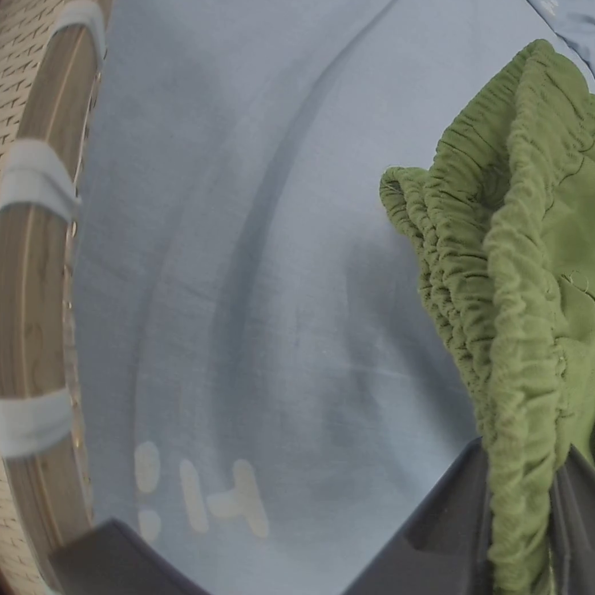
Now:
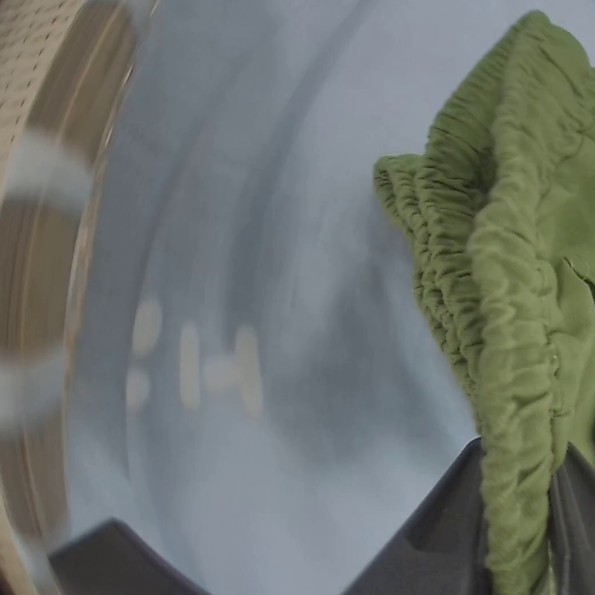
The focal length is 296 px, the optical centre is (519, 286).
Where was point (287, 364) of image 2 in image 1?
[287, 486]
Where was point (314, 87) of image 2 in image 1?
[275, 191]
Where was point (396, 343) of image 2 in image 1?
[392, 447]
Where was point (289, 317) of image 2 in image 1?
[282, 441]
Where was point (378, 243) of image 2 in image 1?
[361, 352]
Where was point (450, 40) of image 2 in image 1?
[417, 112]
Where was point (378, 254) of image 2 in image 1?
[363, 363]
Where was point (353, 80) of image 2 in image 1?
[317, 176]
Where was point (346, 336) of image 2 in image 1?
[341, 451]
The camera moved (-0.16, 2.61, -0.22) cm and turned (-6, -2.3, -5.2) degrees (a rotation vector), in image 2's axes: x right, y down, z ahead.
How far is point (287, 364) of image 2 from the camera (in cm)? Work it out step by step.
In image 1: (287, 486)
Lens distortion: too large to triangulate
Estimated depth ≈ 8.5 cm
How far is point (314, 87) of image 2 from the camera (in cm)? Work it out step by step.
In image 1: (275, 191)
Lens distortion: too large to triangulate
Estimated depth ≈ 8.8 cm
